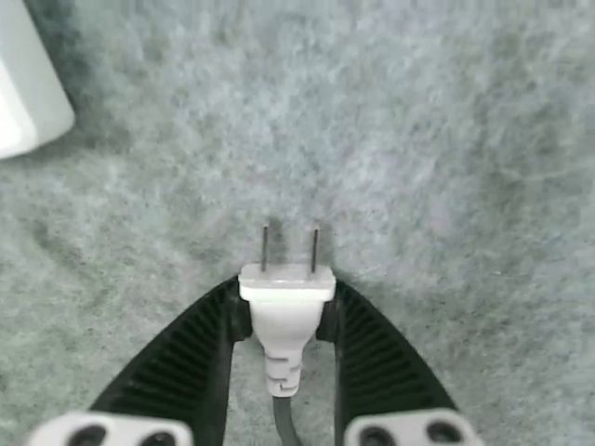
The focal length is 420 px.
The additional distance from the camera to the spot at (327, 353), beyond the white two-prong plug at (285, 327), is two centimetres.
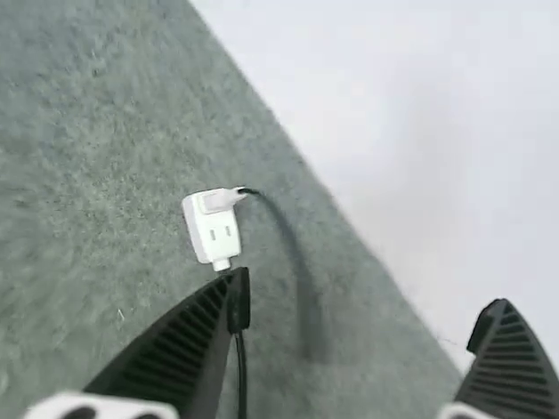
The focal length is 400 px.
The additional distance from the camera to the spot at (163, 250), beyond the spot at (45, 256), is four centimetres.
